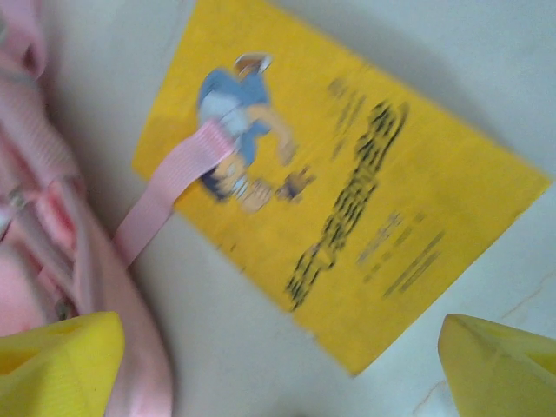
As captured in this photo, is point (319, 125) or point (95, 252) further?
point (95, 252)

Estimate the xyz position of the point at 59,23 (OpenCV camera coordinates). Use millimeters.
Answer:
(-183, -157, 286)

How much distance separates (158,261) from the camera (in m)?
0.263

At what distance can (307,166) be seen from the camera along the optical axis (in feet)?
0.628

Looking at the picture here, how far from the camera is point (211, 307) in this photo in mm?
246

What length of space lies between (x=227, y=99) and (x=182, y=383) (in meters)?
0.217

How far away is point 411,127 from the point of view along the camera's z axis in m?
0.164

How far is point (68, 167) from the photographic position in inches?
9.26

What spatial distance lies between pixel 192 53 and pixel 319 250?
0.473ft

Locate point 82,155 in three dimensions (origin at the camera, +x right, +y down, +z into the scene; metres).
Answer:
(-0.165, -0.045, 0.289)

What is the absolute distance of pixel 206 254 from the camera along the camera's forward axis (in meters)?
0.243

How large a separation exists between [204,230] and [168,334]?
9.8cm

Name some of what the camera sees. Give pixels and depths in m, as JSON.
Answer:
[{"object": "yellow paperback", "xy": [347, 200], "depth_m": 0.183}]

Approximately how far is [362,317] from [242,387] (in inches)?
4.41

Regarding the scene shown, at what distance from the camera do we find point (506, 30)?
0.514 ft

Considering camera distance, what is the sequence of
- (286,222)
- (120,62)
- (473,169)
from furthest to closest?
(120,62) → (286,222) → (473,169)

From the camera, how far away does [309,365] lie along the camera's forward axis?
21.8 centimetres

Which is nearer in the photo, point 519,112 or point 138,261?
point 519,112
